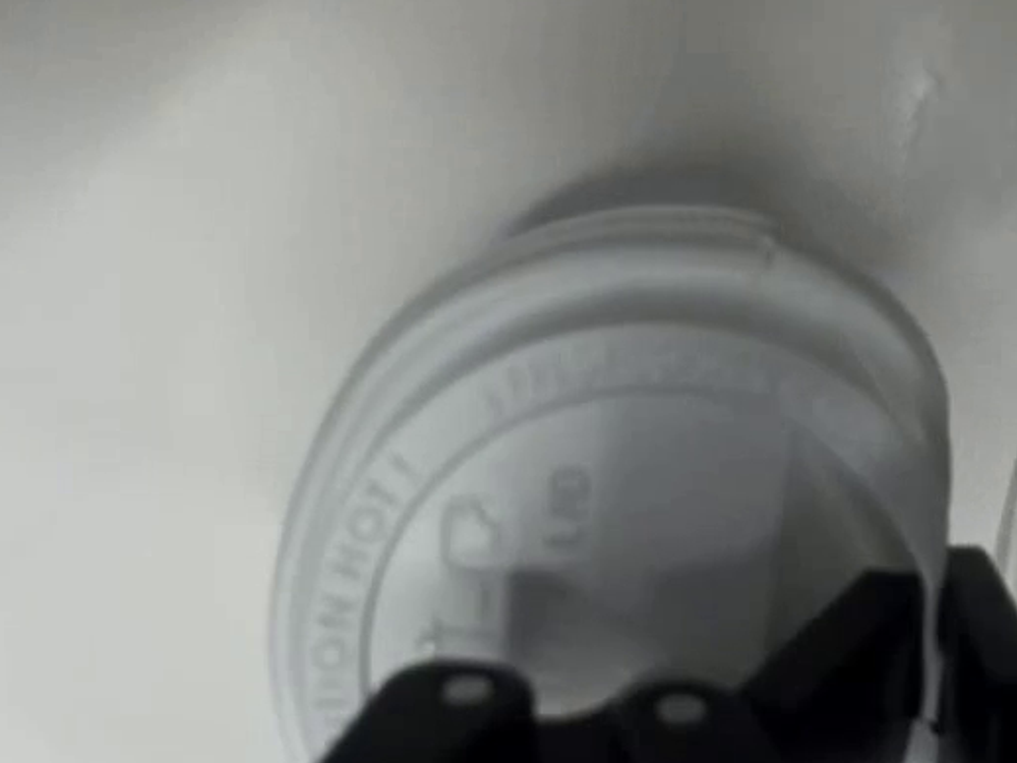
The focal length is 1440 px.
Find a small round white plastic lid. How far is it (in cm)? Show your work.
Pixel: (628, 455)
Opposite edges: (287, 519), (942, 396)
Size in the image = sqrt((942 - 287)**2 + (519 - 396)**2) = 666 px
Actual size ~ 7.8 cm
Distance from the camera = focal length * actual size / size in the image = 1440 * 7.8 / 666 = 16.9 cm
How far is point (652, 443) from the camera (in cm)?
15.6
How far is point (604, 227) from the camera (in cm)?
16.9
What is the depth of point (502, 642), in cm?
16.1
